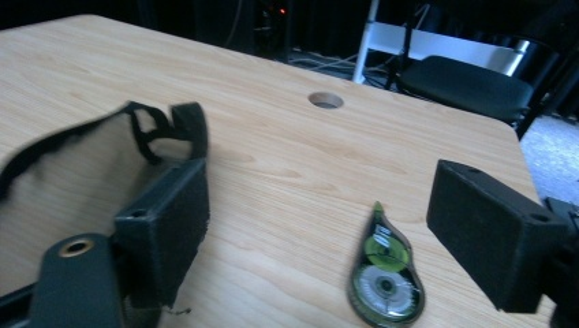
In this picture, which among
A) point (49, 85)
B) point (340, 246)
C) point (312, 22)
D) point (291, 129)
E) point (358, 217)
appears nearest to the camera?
point (340, 246)

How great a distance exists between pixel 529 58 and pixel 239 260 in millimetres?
2074

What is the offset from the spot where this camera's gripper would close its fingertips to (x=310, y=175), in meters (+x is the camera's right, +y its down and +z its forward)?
(0.012, 0.005, 0.175)

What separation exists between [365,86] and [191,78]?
0.853 ft

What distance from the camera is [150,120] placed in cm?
25.6

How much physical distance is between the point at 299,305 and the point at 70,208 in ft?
0.630

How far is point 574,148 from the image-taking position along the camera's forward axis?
1490 millimetres

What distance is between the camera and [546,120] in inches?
67.09

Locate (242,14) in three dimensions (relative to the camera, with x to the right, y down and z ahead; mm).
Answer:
(-225, -722, 1430)

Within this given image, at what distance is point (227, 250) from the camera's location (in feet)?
0.709

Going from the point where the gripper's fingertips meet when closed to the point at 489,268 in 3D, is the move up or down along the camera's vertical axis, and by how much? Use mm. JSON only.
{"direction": "down", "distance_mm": 20}

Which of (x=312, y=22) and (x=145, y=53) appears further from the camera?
(x=312, y=22)

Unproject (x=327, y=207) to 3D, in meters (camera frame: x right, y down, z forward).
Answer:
(0.033, 0.038, 0.258)

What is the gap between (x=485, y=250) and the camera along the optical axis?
7.5 centimetres

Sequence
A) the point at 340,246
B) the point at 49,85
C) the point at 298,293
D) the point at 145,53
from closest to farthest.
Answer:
the point at 298,293 → the point at 340,246 → the point at 49,85 → the point at 145,53

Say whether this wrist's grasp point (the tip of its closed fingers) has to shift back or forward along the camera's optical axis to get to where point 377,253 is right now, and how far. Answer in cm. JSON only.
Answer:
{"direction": "forward", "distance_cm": 9.7}

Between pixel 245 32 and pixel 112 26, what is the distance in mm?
1010

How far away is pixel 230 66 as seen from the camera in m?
0.473

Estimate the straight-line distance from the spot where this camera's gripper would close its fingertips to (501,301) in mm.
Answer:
65

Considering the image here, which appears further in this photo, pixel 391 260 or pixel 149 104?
pixel 149 104

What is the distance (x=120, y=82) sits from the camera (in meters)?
0.400

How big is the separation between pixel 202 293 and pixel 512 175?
1.084 ft

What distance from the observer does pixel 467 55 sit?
1.534 m

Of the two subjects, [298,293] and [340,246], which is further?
[340,246]

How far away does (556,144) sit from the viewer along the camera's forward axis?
4.940ft

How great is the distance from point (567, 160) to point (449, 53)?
0.751 metres

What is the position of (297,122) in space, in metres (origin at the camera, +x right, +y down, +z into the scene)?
(0.010, -0.050, 0.361)
